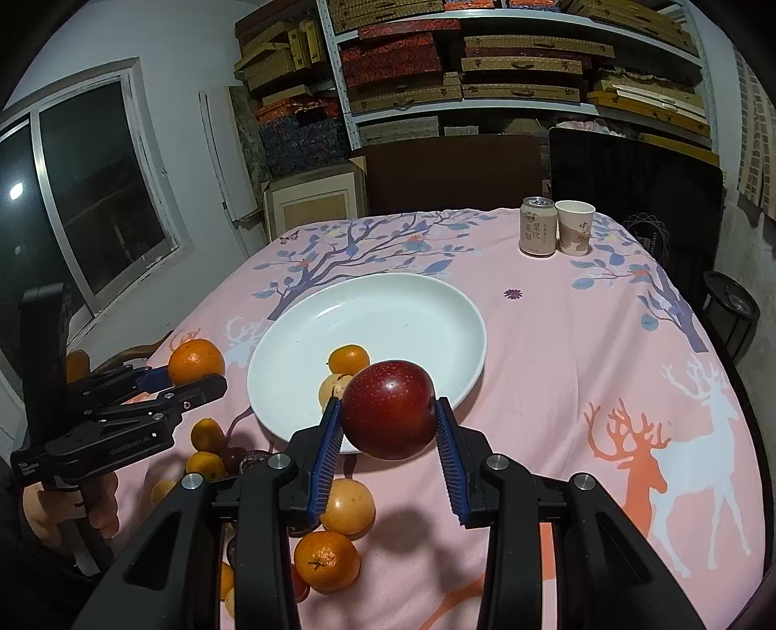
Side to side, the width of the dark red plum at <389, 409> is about 35 mm.
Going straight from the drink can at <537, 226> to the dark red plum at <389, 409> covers 438 mm.
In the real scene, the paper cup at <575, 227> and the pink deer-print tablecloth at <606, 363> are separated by 269 mm, point to point.
